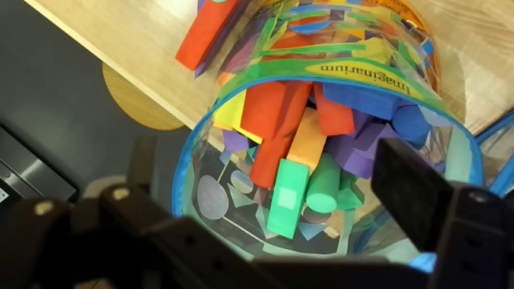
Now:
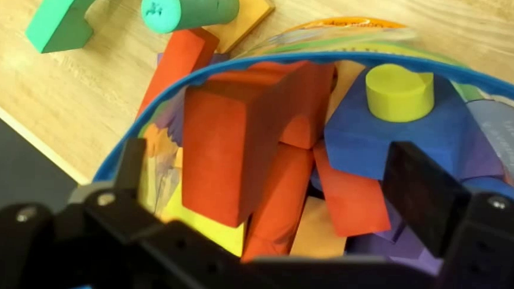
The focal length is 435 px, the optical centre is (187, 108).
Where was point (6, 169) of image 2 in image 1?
[14, 38]
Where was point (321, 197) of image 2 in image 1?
[314, 108]
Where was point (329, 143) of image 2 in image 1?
[324, 86]
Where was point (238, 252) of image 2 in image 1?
[260, 142]
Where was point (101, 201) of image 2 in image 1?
on the gripper
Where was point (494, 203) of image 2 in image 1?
on the gripper
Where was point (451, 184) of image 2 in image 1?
on the gripper
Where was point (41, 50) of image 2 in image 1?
out of view
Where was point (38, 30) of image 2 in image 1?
out of view
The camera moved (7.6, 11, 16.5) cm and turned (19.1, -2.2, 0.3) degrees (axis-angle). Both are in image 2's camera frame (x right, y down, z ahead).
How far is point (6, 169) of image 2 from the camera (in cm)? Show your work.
Match in image 1: (14, 38)
Lens distortion: small
Corrected for the turn = (14, 38) rotated by (-19.1, 2.2, -0.3) degrees = (33, 185)
Disparity in x = 33 - 6 = 27 px
Pixels from centre = 33 - 187 = -154 px
Depth = (focal length * move right - pixels from centre * move ahead) / disparity = (435 * 7.6 - (-154) * 16.5) / 27 = (3306 - (-2541)) / 27 = 5847 / 27 = 216.6 cm
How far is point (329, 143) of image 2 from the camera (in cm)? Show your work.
Match in image 1: (324, 86)
Lens distortion: small
Corrected for the turn = (324, 86) rotated by (-19.1, 2.2, -0.3) degrees = (349, 234)
Disparity in y = 234 - 143 = 91 px
Pixels from centre = 234 - 108 = 126 px
Depth = (focal length * move down - pixels from centre * move ahead) / disparity = (435 * 11 - 126 * 16.5) / 91 = (4785 - 2079) / 91 = 2706 / 91 = 29.7 cm
